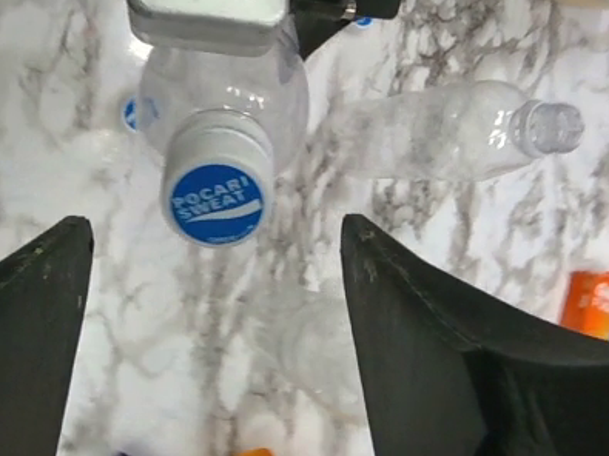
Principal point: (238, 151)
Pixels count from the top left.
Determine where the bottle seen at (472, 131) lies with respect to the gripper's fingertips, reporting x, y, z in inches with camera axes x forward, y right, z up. (8.2, 5.7, 1.2)
